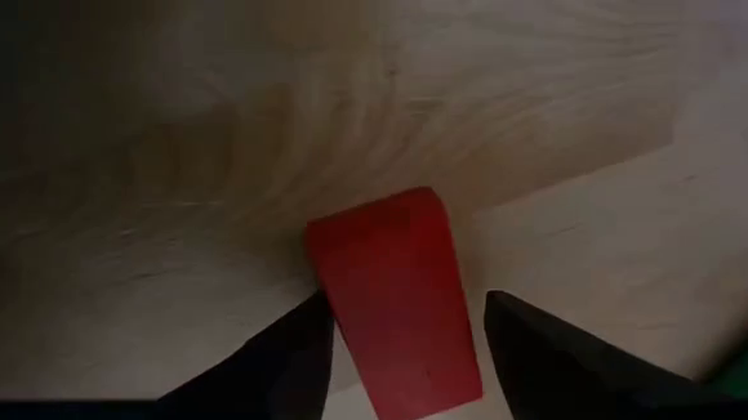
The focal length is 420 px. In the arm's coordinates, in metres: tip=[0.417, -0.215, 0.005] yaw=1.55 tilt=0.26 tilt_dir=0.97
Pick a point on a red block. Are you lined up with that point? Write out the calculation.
Red block: at (399, 303)
Going straight down, the gripper lands at: (410, 308)
Error right in the image ≈ -0.007 m
Error up in the image ≈ 0.012 m
Image right, in the arm's axes = (cos(yaw), sin(yaw)) = (cos(1.55), sin(1.55)) = (0.021, 1.000)
Image up, in the arm's axes = (-sin(yaw), cos(yaw)) = (-1.000, 0.021)
Move = error right * image right + error up * image up = -0.007 * (0.021, 1.000) + 0.012 * (-1.000, 0.021) = (-0.012, -0.007) m
Goal = tip + move = (0.417, -0.215) + (-0.012, -0.007) = (0.405, -0.222) m
Length of the move = sqrt((-0.012)^2 + (-0.007)^2) = 0.014 m
Lined up (within 0.02 m)? 0.014 < 0.02, so yes
